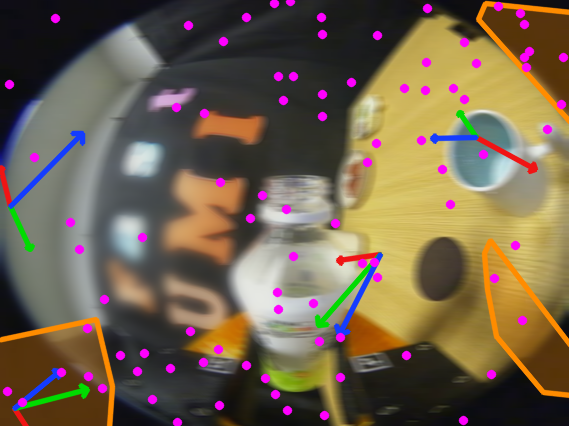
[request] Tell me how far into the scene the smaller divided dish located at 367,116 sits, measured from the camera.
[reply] 591 millimeters
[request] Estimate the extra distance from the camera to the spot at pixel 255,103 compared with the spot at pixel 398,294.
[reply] 531 millimeters
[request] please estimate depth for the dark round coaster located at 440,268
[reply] 219 millimeters
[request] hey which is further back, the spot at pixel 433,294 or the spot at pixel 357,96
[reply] the spot at pixel 357,96
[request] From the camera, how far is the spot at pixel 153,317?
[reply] 748 millimeters
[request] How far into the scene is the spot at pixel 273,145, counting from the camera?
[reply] 796 millimeters
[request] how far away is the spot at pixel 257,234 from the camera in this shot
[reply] 759 millimeters
